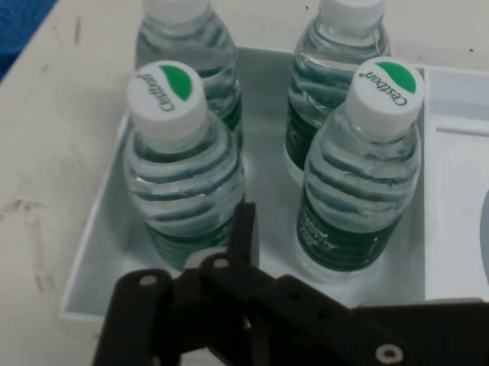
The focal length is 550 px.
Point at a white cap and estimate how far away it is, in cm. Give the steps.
Pixel: (385, 93)
Endpoints: (372, 138), (397, 60)
Size in pixels = √((397 - 372)² + (138 - 60)²) = 82 px
Actual size ≈ 3.6 cm
Depth = focal length · actual size / size in pixels = 550 · 3.6 / 82 = 24.1 cm
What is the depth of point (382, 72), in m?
0.24
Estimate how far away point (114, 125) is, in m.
0.44
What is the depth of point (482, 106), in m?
0.41
